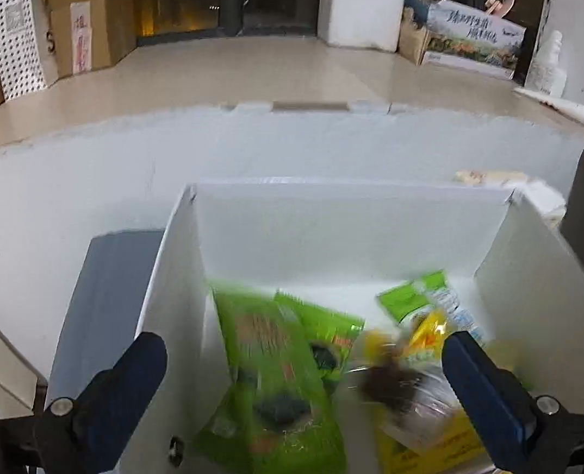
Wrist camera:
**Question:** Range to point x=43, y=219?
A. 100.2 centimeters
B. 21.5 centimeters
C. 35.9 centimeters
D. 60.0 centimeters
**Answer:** C. 35.9 centimeters

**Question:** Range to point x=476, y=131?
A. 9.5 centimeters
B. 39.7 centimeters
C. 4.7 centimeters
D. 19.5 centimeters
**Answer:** B. 39.7 centimeters

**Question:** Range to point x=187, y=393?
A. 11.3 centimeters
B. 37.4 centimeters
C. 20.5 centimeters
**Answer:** C. 20.5 centimeters

